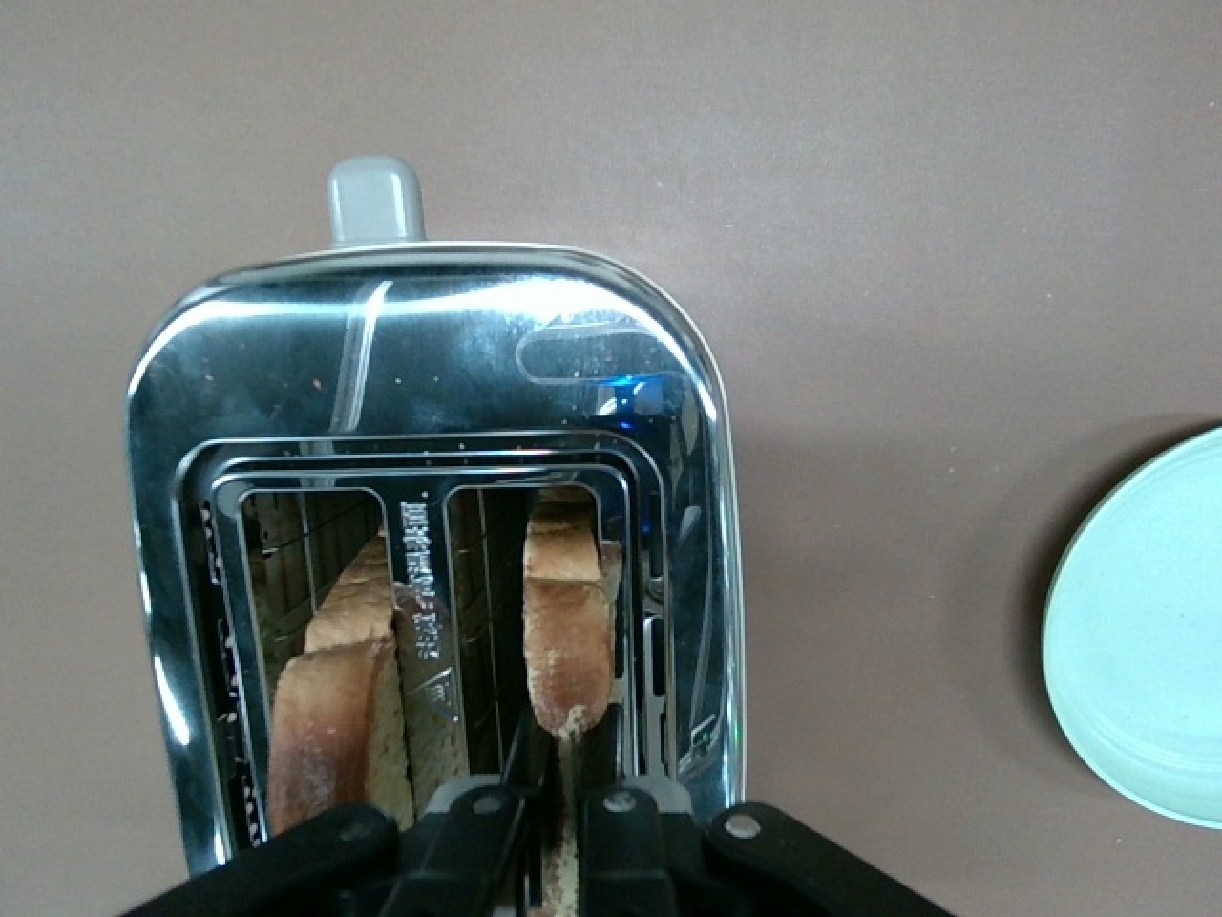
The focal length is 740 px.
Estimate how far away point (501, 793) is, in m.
0.121
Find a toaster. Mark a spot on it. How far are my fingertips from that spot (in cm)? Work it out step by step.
Where the fingertips would meet: pixel (570, 746), depth ≈ 16.4 cm
Toaster: pixel (388, 383), depth ≈ 16.7 cm
Forward = object depth - fingertip depth = 16.7 - 16.4 = 0.3 cm
Right of the fingertips ≈ -4.1 cm
Down from the fingertips ≈ -8.1 cm
Distance = √(forward² + right² + down²) = √(0.3² + (-4.1)² + (-8.1)²) = 9.1 cm
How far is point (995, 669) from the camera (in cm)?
36.3
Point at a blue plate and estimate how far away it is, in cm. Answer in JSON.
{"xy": [1135, 602], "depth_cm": 34.7}
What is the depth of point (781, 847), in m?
0.104
